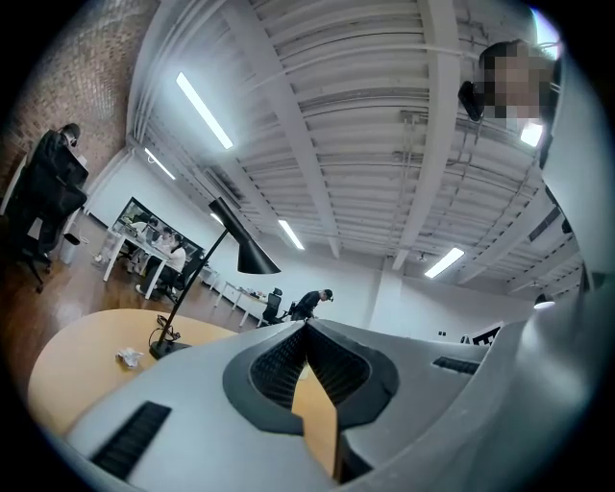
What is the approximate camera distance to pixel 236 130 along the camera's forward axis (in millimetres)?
2000

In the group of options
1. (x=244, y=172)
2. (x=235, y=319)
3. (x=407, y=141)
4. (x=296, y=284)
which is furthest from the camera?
(x=296, y=284)

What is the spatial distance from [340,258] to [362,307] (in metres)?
1.585

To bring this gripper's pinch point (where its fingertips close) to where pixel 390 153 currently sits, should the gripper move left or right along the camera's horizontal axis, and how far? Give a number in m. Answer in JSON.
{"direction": "right", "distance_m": 1.059}

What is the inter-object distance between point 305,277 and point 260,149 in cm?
368.9

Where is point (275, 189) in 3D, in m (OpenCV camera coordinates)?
(-0.785, -1.313, 3.208)

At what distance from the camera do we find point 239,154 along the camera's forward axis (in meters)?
2.517

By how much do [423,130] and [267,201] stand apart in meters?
3.589

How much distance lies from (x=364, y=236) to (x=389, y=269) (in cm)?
122.5

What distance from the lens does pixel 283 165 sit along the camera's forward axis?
2.482 meters

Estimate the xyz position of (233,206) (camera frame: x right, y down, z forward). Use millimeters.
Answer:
(-2299, -1216, 4033)

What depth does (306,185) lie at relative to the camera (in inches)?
109.02

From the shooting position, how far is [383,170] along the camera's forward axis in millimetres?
1845

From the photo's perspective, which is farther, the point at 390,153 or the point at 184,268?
the point at 184,268

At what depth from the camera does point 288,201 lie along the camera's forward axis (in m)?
3.439

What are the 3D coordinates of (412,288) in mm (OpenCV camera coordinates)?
(2859, 1177, 3453)

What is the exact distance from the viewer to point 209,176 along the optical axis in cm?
311.2

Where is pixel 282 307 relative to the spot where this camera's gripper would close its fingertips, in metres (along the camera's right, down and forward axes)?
(-0.835, 1.871, 4.261)

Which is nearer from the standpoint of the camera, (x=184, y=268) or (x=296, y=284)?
(x=184, y=268)

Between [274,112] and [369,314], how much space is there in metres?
4.679

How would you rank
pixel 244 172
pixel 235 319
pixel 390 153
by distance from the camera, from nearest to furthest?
pixel 390 153 → pixel 244 172 → pixel 235 319

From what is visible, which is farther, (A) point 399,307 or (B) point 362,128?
(A) point 399,307

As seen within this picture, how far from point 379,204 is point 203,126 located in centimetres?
361.7

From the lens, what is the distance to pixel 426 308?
312.4 cm

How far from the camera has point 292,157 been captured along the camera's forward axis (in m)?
2.236

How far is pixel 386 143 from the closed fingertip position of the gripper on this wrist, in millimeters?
2158

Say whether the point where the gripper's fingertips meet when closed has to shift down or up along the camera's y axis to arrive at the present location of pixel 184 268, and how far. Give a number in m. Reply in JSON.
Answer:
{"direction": "down", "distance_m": 0.369}
